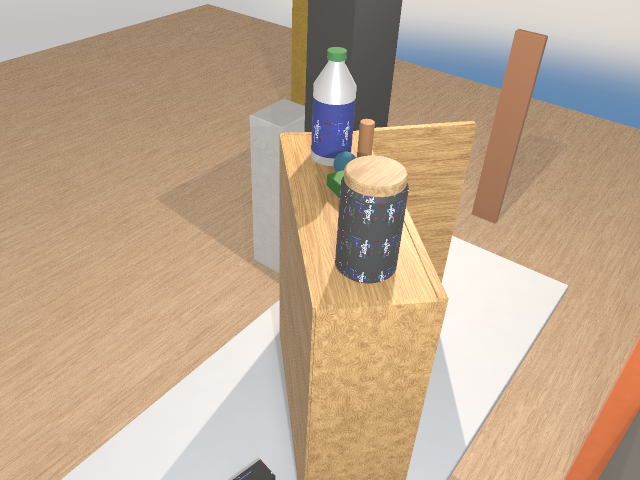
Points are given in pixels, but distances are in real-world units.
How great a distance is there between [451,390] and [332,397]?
21.07 inches

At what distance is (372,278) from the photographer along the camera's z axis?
755mm

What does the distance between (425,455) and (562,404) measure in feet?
4.659

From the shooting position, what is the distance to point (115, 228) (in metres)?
3.131

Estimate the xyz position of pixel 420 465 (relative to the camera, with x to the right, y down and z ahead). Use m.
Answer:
(0.193, 0.434, 1.136)

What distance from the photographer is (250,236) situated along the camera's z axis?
312.5 cm

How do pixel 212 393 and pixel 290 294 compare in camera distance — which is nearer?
pixel 290 294

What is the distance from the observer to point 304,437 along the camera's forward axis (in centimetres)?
92.2

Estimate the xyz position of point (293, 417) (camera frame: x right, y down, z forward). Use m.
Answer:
(-0.050, 0.336, 1.119)

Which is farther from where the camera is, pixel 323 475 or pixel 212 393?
pixel 212 393

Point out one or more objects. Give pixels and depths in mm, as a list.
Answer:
- bottle (333, 109): 942 mm
- jar (371, 218): 698 mm

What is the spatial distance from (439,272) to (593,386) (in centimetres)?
142.4

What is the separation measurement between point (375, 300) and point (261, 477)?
0.510 meters

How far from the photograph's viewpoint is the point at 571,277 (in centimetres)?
296.6

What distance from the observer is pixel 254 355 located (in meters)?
1.339

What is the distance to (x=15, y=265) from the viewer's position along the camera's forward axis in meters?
2.861

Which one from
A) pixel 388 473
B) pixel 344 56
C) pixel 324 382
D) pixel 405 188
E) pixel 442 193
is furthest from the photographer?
pixel 442 193

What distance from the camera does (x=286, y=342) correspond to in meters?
1.196
